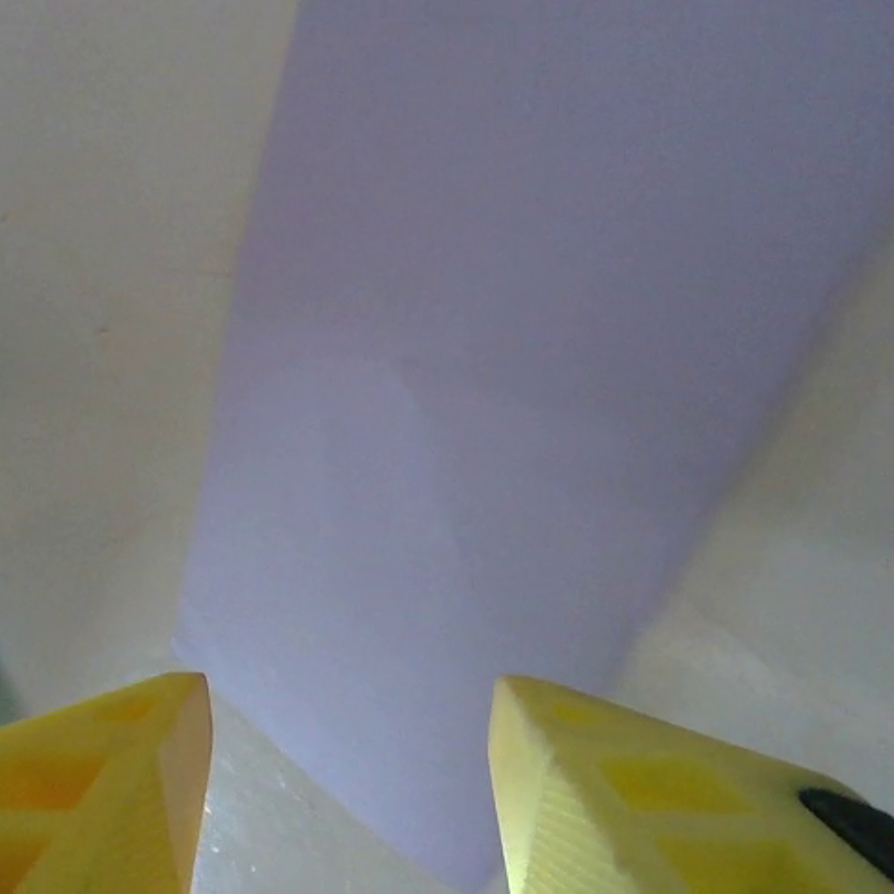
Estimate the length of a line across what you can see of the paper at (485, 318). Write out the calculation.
True size ≈ 9.9 cm
Opposite edges: (261, 183), (733, 468)
Apparent size = sqrt((733 - 261)^2 + (468 - 183)^2) = 551 px
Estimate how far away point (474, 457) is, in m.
0.136
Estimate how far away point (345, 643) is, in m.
0.165
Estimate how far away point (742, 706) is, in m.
0.122
